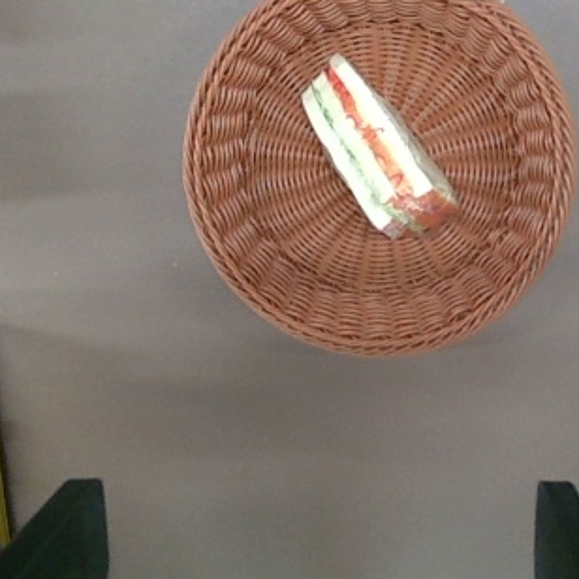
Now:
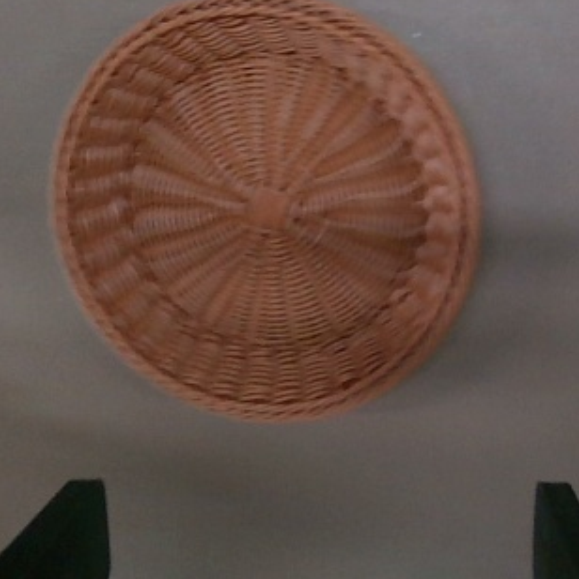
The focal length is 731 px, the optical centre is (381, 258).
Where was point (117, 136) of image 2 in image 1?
[238, 104]
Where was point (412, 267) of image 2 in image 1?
[508, 208]
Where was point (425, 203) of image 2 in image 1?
[520, 149]
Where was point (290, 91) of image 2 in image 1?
[393, 55]
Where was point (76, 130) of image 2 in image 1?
[208, 99]
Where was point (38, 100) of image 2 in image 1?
[152, 78]
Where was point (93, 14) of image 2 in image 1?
out of view
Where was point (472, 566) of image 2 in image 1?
[566, 480]
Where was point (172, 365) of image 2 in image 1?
[297, 312]
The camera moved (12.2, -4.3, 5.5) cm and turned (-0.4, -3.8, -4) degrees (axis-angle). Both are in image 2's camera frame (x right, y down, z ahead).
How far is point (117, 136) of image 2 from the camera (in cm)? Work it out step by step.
Match in image 1: (238, 104)
Lens distortion: small
Without the rotation = (238, 104) rotated by (0.4, 3.8, 4) degrees = (299, 92)
Disparity in x = 299 - 117 = 182 px
Pixels from centre = 299 - 381 = -82 px
Depth = (focal length × move right - pixels from centre × move ahead) / disparity = (731 × 12.2 - (-82) × 5.5) / 182 = (8918.2 - (-451)) / 182 = 9369.2 / 182 = 51.5 cm
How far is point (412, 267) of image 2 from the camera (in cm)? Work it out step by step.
Match in image 1: (508, 208)
Lens distortion: small
Without the rotation = (508, 208) rotated by (0.4, 3.8, 4) degrees = (562, 213)
Disparity in x = 562 - 412 = 150 px
Pixels from centre = 562 - 381 = 181 px
Depth = (focal length × move right - pixels from centre × move ahead) / disparity = (731 × 12.2 - 181 × 5.5) / 150 = (8918.2 - 995.5) / 150 = 7922.7 / 150 = 52.8 cm
